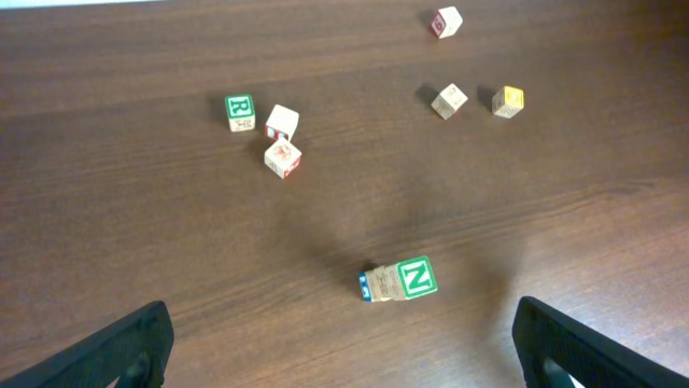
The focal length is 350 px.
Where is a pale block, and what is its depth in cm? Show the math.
Position in the image: (281, 157)
Endpoints: (271, 146), (294, 169)
Apparent span = √((294 - 271)² + (169 - 146)²) = 33 px
True span ≈ 3.6 cm
Distance = focal length · true span / apparent span = 350 · 3.6 / 33 = 38.2 cm
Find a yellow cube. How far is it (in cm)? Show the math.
Position in the image: (508, 100)
Endpoints: (508, 86), (508, 118)
Apparent span = 118 - 86 = 32 px
True span ≈ 4.4 cm
Distance = focal length · true span / apparent span = 350 · 4.4 / 32 = 48.1 cm
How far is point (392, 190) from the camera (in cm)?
44.4
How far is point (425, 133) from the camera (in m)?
0.483
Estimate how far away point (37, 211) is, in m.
0.351
